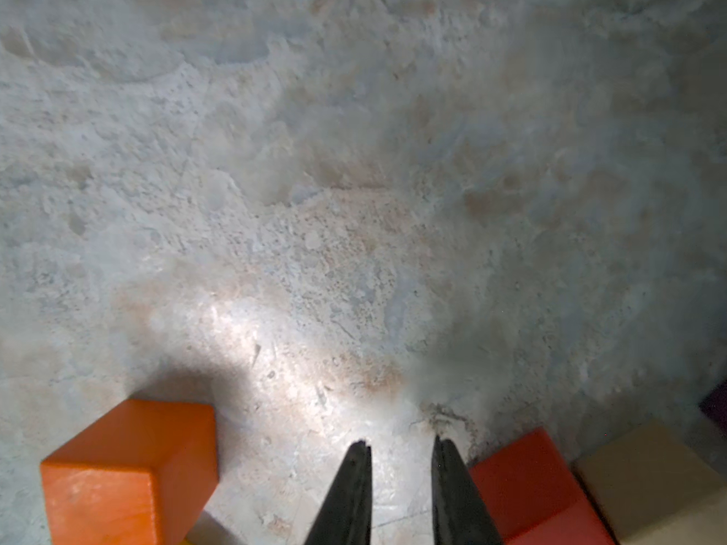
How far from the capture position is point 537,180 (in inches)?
3.94

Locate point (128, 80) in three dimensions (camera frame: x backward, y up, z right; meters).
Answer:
(-0.106, 0.048, -0.063)

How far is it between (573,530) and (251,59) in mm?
138

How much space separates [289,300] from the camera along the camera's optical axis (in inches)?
4.38

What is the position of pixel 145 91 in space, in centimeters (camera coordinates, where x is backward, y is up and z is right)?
(-10.6, 4.5, -5.8)

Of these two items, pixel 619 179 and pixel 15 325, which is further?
pixel 15 325

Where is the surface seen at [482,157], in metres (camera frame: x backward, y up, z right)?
(-0.101, 0.030, 0.033)

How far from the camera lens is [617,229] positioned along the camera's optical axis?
0.100m

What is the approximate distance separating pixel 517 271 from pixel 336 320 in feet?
0.178

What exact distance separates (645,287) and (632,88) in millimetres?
52

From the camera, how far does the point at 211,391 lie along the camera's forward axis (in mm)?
118

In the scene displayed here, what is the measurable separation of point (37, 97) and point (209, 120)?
4.6 cm

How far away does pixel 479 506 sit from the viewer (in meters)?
0.070

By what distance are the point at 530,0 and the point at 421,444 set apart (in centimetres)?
12.0

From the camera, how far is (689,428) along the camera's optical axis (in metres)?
0.106

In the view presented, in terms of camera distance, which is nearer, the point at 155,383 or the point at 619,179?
the point at 619,179

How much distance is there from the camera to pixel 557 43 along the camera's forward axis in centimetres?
9.5

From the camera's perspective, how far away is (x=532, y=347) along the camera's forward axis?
0.351 ft

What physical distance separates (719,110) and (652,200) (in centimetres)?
2.7

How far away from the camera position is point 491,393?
0.362 ft
